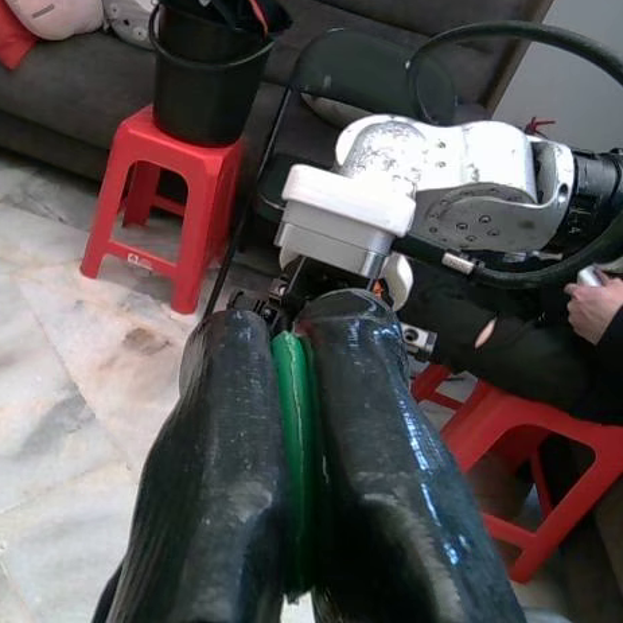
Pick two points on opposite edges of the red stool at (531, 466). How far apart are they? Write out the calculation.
Actual size ≈ 31.4 cm
Edges: (460, 404), (586, 514)
Apparent size = √((586 − 460)² + (514 − 404)²) = 167 px
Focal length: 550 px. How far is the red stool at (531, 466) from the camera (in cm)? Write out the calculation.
Depth = focal length × actual size ÷ apparent size = 550 × 31.4 ÷ 167 = 103.4 cm
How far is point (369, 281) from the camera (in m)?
0.22
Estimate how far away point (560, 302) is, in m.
0.90
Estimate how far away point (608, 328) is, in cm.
80.1
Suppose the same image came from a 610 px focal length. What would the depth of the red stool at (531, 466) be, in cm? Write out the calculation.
Depth = focal length × actual size ÷ apparent size = 610 × 31.4 ÷ 167 = 114.7 cm
